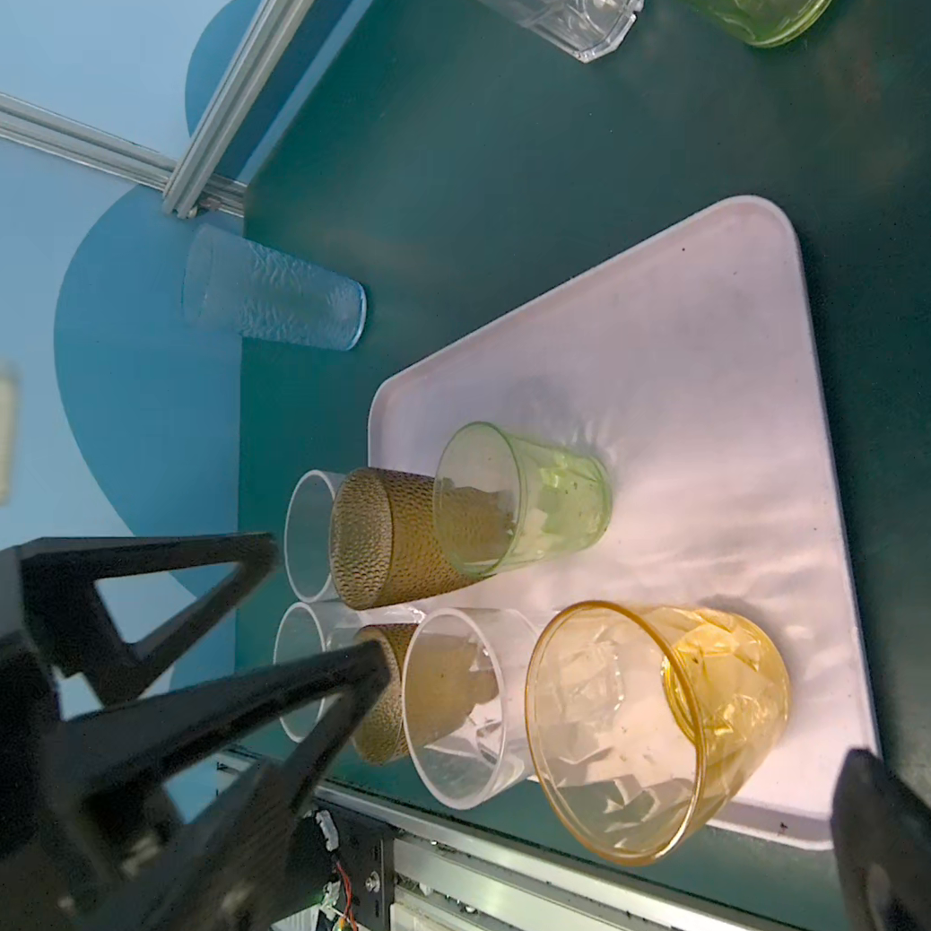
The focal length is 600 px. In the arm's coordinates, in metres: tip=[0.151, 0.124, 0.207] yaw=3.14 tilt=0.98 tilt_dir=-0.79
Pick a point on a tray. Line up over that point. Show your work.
Tray: at (652, 365)
Where the gripper would land: (913, 645)
Error right in the picture ≈ -0.114 m
Error up in the picture ≈ 0.128 m
Picture right, in the arm's axes = (cos(yaw), sin(yaw)) = (cos(3.14), sin(3.14)) = (-1.000, 0.002)
Picture up, in the arm's axes = (-sin(yaw), cos(yaw)) = (-0.002, -1.000)
Move = error right × picture right + error up × picture up = -0.114 × (-1.000, 0.002) + 0.128 × (-0.002, -1.000) = (0.114, -0.128) m
Goal = tip + move = (0.151, 0.124) + (0.114, -0.128) = (0.265, -0.004) m
Distance to move = √(0.114² + (-0.128)²) = 0.171 m
Lined up to begin with (within 0.02 m)? 0.171 ≥ 0.02, so no
